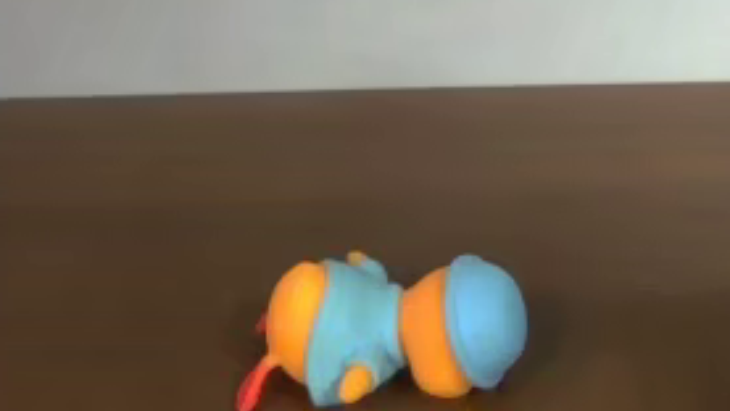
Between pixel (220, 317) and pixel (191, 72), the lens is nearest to pixel (220, 317).
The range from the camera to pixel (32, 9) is 62.1 cm.
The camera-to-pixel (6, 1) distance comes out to 62.0 cm.
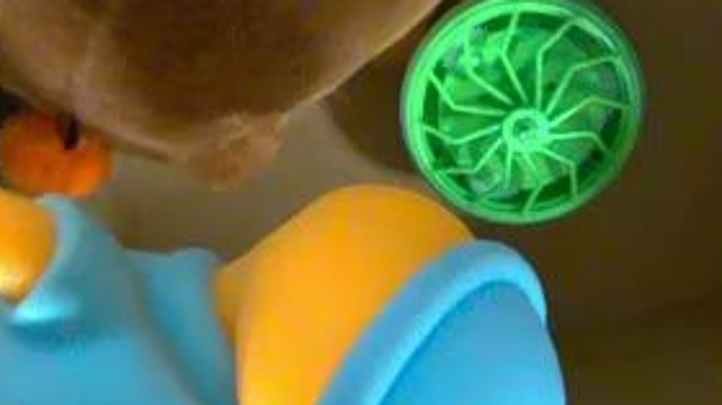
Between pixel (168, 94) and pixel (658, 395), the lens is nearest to pixel (168, 94).
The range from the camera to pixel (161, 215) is 23.1 cm.
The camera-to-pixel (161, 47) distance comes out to 14.6 cm.
